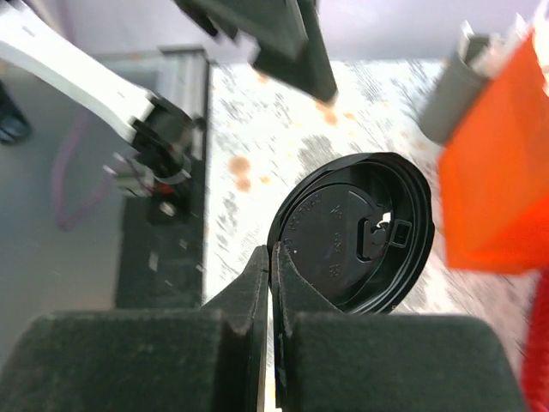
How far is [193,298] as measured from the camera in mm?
495

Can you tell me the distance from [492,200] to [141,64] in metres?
0.709

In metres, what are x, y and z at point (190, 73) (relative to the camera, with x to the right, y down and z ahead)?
(-0.178, -0.289, 0.712)

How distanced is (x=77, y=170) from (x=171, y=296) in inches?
11.73

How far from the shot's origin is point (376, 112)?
66.5 cm

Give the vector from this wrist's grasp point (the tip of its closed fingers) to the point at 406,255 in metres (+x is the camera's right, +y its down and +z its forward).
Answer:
(0.071, 0.005, 0.029)

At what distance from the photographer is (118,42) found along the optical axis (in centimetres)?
70.6

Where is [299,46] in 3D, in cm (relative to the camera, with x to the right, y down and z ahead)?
(1.2, -7.7, 15.8)

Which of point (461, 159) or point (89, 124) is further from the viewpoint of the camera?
point (89, 124)

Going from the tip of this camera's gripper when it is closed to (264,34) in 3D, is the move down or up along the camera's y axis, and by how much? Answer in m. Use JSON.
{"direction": "up", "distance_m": 0.103}

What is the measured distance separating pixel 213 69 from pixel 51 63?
0.360 meters

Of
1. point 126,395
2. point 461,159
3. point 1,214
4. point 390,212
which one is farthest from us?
point 1,214

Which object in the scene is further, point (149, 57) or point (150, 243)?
point (149, 57)

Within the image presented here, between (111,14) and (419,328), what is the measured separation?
80.7cm

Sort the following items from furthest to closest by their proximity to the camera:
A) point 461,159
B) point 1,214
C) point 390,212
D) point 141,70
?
point 141,70 → point 1,214 → point 461,159 → point 390,212

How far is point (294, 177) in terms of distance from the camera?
0.591 meters

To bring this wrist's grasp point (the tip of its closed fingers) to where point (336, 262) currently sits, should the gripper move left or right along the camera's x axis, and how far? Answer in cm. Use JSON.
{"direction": "right", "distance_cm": 3.2}

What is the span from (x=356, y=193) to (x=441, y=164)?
19.85 inches

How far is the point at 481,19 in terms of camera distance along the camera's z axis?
2.329 ft

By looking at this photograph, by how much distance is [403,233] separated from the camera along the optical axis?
176 millimetres

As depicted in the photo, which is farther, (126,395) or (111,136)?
(111,136)

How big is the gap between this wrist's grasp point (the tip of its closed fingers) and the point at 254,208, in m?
0.415

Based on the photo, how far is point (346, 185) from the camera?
160 mm

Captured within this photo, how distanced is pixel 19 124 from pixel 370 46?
0.731 m

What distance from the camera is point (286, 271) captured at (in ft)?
0.359

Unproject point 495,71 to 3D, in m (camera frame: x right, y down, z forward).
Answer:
(0.327, -0.204, 0.494)

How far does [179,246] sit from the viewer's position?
532 millimetres
